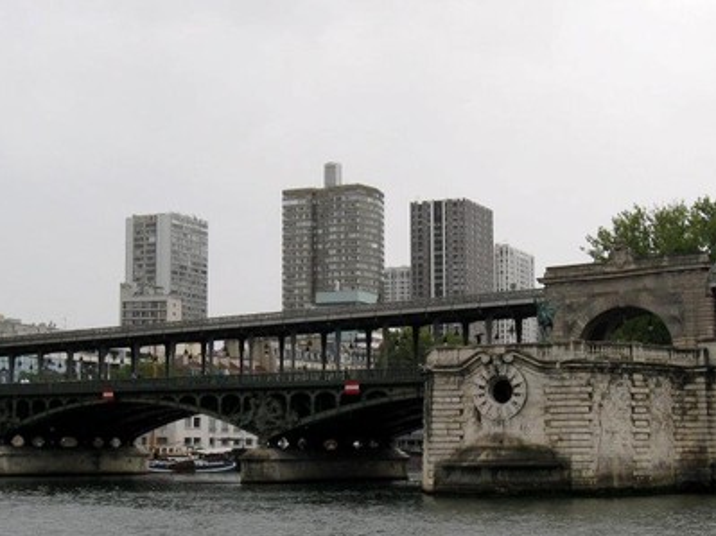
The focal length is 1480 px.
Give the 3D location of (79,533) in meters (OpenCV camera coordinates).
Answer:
(-11.15, 10.66, 59.03)

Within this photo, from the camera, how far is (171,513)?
233 feet

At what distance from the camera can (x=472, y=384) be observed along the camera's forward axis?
3087 inches

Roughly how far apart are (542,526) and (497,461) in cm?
1836

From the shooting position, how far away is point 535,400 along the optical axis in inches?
3000

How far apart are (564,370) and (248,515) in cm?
1814

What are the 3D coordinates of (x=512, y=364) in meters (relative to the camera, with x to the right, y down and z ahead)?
(7.98, 5.02, 77.12)

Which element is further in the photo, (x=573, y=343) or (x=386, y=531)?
(x=573, y=343)

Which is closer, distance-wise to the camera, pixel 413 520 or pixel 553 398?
pixel 413 520

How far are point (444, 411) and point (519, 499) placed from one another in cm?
764

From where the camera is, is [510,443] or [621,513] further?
[510,443]

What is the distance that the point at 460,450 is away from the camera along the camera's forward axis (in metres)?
78.2

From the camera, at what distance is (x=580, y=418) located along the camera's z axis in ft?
247

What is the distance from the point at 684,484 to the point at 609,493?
285 inches

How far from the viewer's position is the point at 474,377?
257ft

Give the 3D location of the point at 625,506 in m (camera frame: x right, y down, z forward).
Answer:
(12.31, 11.01, 68.77)

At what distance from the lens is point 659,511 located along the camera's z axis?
65494 millimetres

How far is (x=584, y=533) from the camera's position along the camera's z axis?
54841 millimetres

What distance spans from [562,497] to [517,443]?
387 centimetres

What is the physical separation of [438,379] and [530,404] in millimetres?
5729

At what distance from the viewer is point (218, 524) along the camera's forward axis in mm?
62946
